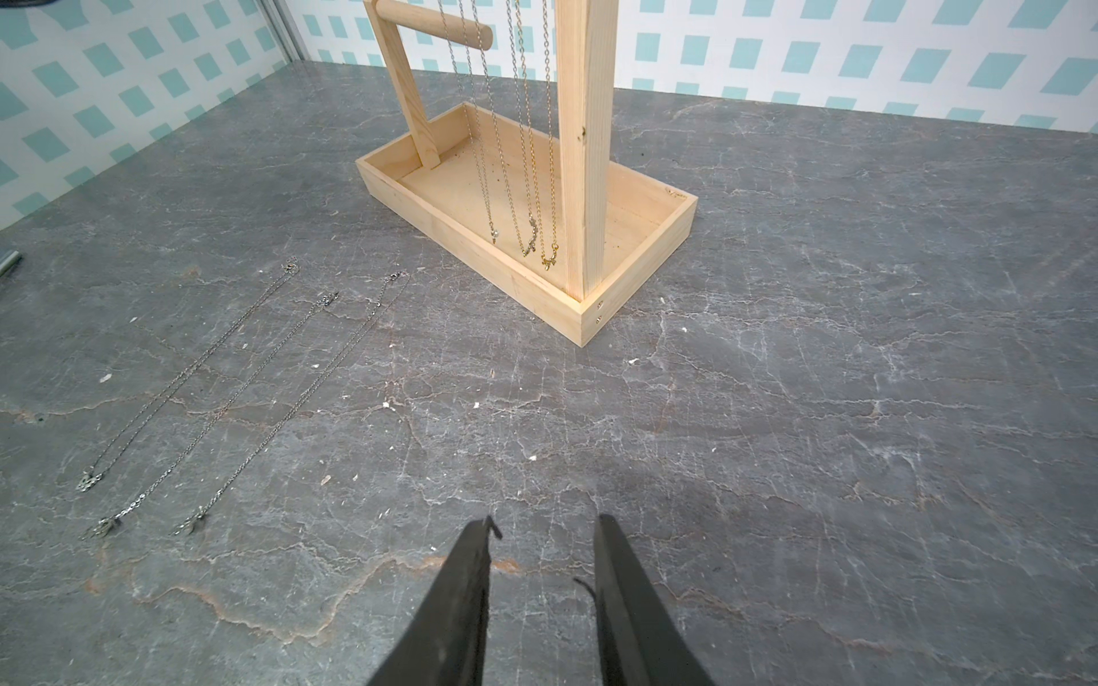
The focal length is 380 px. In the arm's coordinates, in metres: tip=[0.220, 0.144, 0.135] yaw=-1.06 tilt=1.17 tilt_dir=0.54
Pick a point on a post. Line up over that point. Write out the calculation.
Post: pixel (585, 218)
Spot straight below the gripper: (563, 618)
Gap right in the image: about 0.022 m
Gap up in the image: about 0.171 m
Image right, in the arm's axes = (cos(yaw), sin(yaw)) = (cos(-1.06), sin(-1.06)) = (0.489, -0.872)
Image up, in the arm's axes = (-sin(yaw), cos(yaw)) = (0.872, 0.489)
Move = gap right * image right + gap up * image up = 0.022 * (0.489, -0.872) + 0.171 * (0.872, 0.489) = (0.160, 0.064) m
New position = tip + move = (0.220, 0.144) + (0.160, 0.064) = (0.380, 0.208) m
Length of the move = sqrt(0.160^2 + 0.064^2) = 0.172 m
Lined up to begin with (within 0.02 m)? 0.172 >= 0.02, so no
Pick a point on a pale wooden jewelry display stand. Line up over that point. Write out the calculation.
Pale wooden jewelry display stand: pixel (627, 222)
Spot straight below the gripper: (563, 618)
Gap right in the image: about 0.070 m
Gap up in the image: about 0.287 m
Image right, in the arm's axes = (cos(yaw), sin(yaw)) = (cos(-1.06), sin(-1.06)) = (0.489, -0.872)
Image up, in the arm's axes = (-sin(yaw), cos(yaw)) = (0.872, 0.489)
Move = gap right * image right + gap up * image up = 0.070 * (0.489, -0.872) + 0.287 * (0.872, 0.489) = (0.284, 0.079) m
New position = tip + move = (0.220, 0.144) + (0.284, 0.079) = (0.504, 0.223) m
Length of the move = sqrt(0.284^2 + 0.079^2) = 0.295 m
Lined up to begin with (within 0.02 m)? 0.295 >= 0.02, so no
